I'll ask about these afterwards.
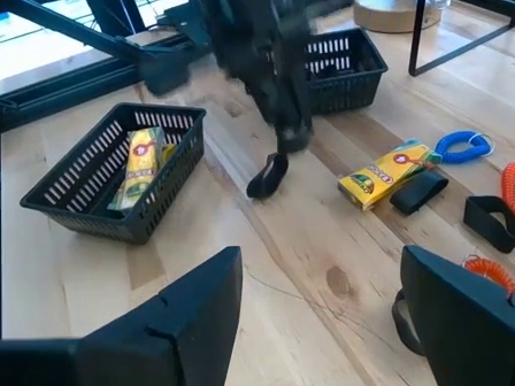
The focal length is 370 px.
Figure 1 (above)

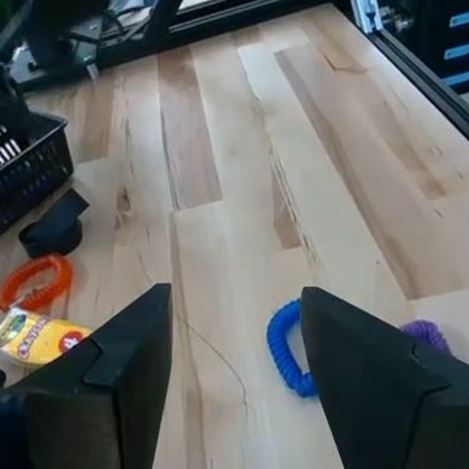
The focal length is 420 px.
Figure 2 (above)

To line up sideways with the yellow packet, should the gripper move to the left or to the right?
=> left
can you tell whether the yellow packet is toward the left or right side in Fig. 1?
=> left
